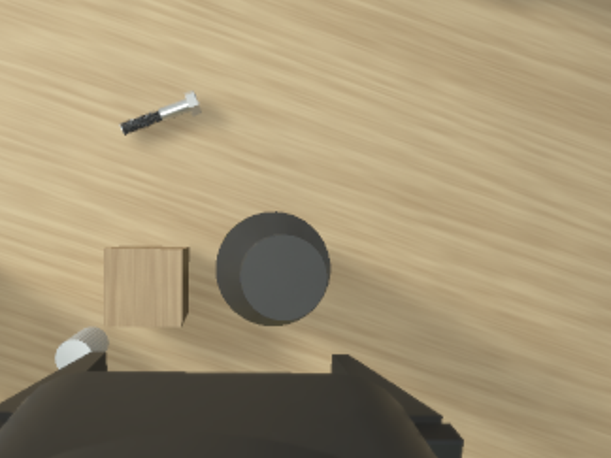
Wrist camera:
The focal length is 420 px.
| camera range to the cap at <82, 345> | 20.6 cm |
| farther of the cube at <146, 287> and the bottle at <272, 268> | the cube |
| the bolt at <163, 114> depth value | 23.6 cm |
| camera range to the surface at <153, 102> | 24.5 cm |
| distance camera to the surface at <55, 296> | 23.1 cm |
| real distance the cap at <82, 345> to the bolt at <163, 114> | 13.8 cm |
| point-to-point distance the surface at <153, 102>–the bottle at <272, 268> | 15.5 cm |
